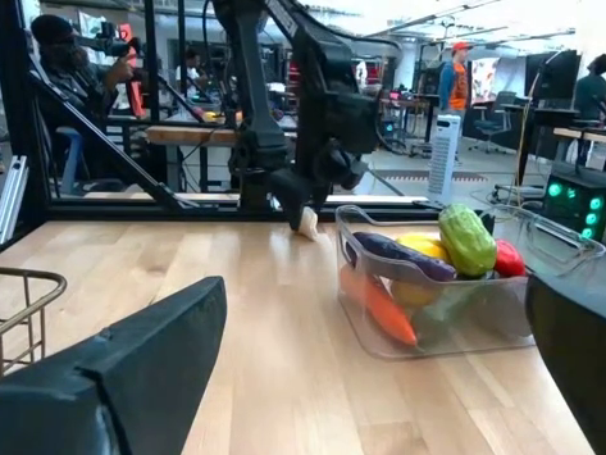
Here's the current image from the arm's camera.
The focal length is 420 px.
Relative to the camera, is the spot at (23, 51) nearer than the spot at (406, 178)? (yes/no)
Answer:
Yes
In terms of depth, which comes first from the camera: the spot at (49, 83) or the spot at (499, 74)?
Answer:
The spot at (49, 83)
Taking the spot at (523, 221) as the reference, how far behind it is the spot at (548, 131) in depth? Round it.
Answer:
10 ft
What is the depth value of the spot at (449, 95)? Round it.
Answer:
15 ft
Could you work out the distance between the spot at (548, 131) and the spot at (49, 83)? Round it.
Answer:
13 ft
